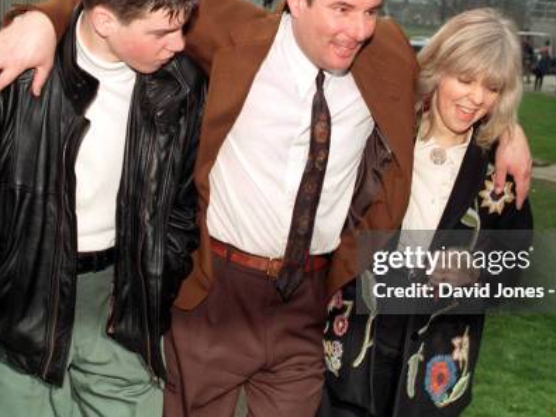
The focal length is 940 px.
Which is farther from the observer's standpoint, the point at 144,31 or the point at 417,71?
the point at 417,71

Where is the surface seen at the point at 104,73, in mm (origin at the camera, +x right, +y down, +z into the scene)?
(-566, -439, 3048)

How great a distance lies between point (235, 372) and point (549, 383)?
118 inches

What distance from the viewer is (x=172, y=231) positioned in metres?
3.21

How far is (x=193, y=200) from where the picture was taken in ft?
10.9

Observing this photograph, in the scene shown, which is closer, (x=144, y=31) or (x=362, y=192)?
(x=144, y=31)

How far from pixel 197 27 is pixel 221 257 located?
0.83 meters

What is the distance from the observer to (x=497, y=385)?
18.6 feet

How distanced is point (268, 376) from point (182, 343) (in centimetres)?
34

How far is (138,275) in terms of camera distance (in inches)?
124

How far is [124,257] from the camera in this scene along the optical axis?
313 centimetres

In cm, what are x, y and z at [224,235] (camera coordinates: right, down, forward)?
(-19, 10, 335)

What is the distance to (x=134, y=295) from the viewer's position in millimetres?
3161

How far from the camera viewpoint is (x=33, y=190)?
2928 millimetres

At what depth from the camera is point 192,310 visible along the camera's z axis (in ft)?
11.3

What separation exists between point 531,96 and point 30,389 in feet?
111

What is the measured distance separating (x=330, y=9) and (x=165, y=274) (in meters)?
1.04

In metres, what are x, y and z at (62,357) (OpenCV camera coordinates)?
(-0.70, 0.49, 3.09)

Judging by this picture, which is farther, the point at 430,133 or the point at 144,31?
the point at 430,133

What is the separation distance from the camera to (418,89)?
11.1 ft

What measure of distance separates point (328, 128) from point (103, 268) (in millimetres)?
905
